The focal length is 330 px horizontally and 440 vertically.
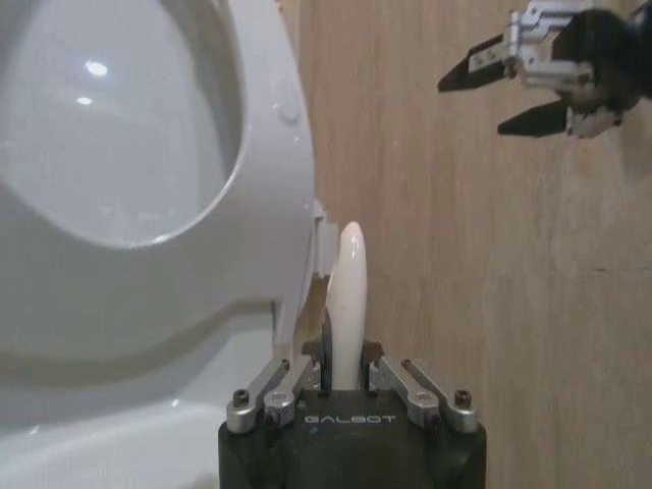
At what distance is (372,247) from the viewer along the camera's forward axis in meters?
0.65

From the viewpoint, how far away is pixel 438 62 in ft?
1.89

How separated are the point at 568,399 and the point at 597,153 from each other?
240 millimetres

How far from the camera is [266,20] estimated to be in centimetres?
30.8

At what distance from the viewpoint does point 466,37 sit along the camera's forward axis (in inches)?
21.45

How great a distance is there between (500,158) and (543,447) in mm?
309

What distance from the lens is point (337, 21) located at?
2.475ft

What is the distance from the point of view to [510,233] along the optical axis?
0.48m

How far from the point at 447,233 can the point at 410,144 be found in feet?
0.48

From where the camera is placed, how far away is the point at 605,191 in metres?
0.41

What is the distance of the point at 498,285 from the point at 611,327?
13.3 centimetres

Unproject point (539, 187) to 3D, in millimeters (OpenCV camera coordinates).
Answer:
(295, -66, 456)

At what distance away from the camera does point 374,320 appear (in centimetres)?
64.0

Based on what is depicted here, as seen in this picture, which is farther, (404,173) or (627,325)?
(404,173)

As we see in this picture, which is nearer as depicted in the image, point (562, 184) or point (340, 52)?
point (562, 184)

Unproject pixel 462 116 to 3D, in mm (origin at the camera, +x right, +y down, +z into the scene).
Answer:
(220, -165, 539)

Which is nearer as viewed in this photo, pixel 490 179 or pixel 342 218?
pixel 490 179
